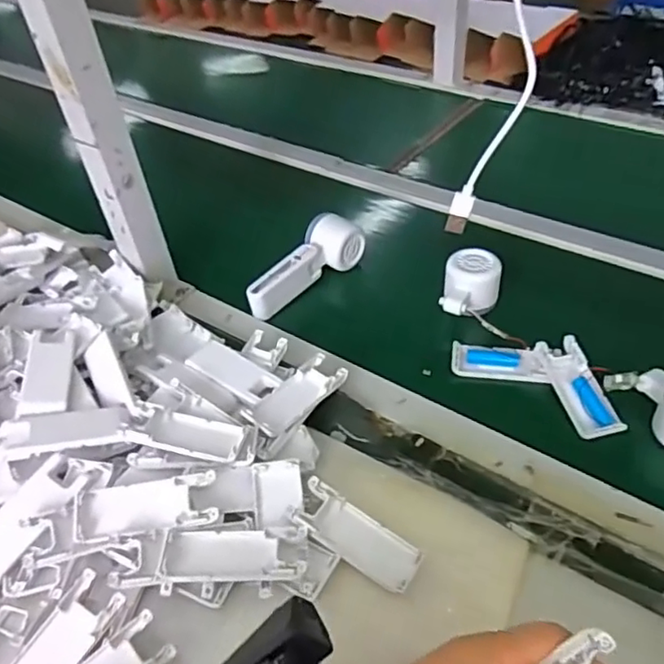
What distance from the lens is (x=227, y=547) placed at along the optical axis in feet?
1.454

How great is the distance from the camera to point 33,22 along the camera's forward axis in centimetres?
53.9

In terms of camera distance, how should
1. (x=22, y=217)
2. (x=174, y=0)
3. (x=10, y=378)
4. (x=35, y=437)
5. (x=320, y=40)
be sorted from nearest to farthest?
(x=35, y=437) → (x=10, y=378) → (x=22, y=217) → (x=320, y=40) → (x=174, y=0)

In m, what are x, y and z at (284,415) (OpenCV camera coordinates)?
(-0.042, 0.074, 0.540)

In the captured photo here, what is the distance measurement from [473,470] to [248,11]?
4.146ft

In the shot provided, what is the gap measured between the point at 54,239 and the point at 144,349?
23.2 centimetres

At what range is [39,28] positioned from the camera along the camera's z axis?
0.539 metres

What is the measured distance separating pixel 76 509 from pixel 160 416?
101 millimetres

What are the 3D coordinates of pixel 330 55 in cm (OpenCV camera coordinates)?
(-0.3, -57.4, 128.5)

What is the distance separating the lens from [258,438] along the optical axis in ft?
1.696

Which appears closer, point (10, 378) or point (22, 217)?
point (10, 378)

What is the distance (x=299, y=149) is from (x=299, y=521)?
67.5cm

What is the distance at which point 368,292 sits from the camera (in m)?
0.746

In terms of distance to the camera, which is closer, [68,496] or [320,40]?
[68,496]

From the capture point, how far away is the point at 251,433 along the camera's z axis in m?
0.508

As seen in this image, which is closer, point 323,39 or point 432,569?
point 432,569

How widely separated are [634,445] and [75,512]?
0.474 meters

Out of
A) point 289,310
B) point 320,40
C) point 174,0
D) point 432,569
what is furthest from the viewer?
point 174,0

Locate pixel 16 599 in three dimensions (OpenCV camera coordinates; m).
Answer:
(-0.233, 0.198, 0.443)

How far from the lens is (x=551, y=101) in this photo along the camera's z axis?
40.44 inches

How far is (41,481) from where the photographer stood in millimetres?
472

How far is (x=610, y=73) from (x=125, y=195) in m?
0.846

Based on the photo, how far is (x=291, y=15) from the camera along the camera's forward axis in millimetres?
1391
